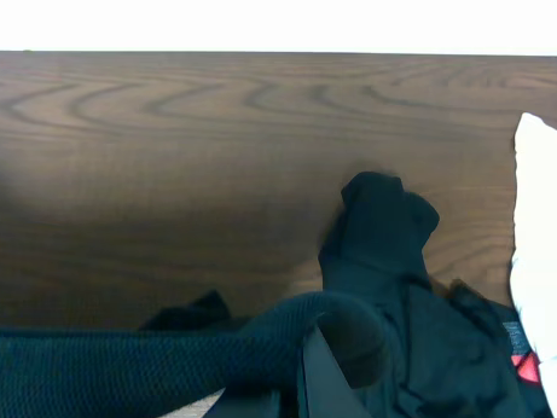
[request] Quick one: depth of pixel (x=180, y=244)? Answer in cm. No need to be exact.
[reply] 46 cm.
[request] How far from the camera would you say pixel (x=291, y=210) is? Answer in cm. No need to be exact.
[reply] 47 cm.
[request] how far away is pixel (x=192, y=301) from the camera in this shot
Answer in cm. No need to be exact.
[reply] 43 cm.
